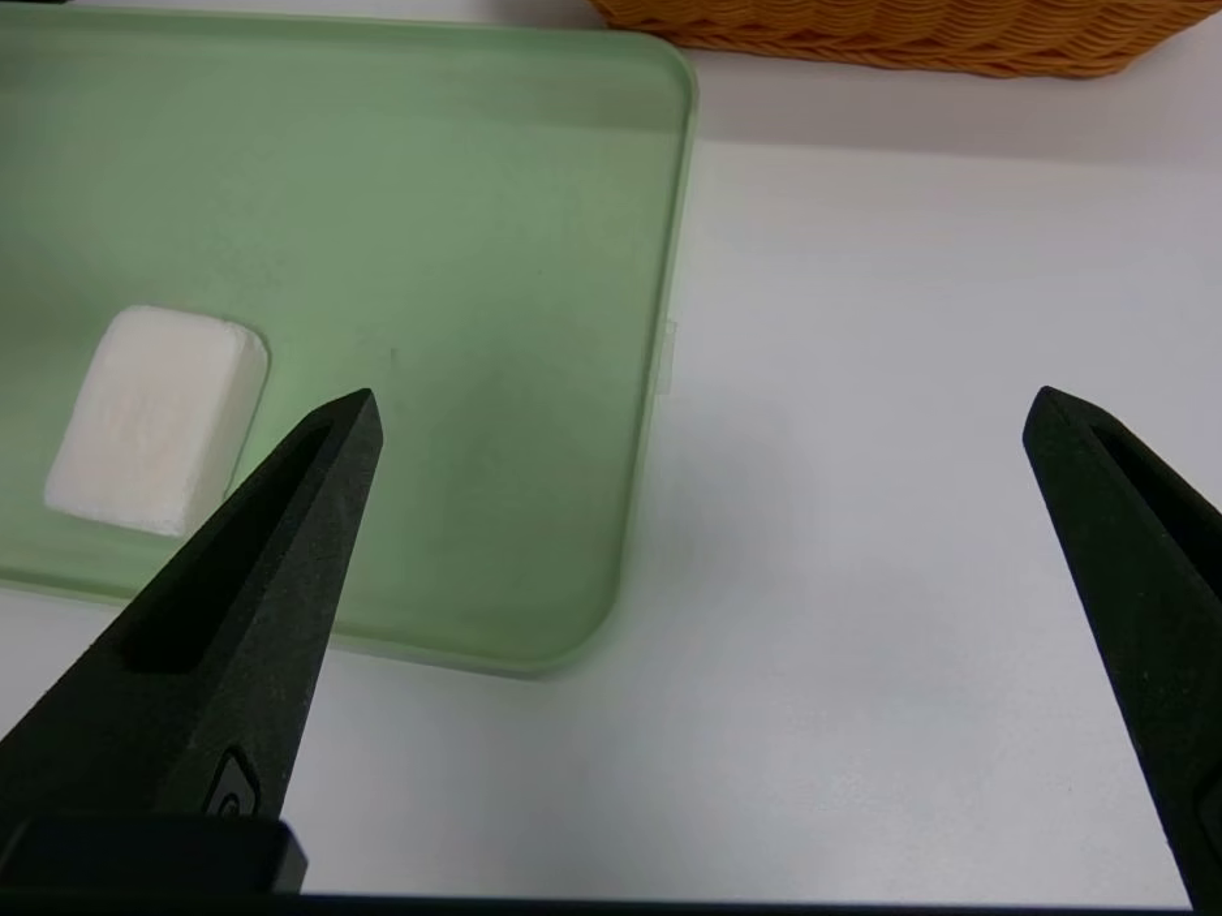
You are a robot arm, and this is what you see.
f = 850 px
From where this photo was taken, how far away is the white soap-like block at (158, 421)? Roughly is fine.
0.31 m
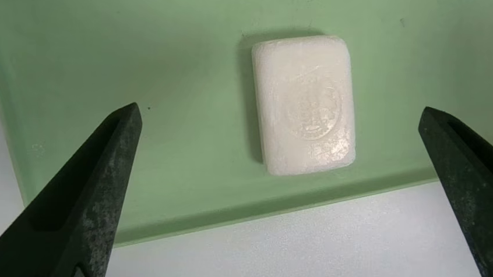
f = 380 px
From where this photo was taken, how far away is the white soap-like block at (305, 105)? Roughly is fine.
0.23 m
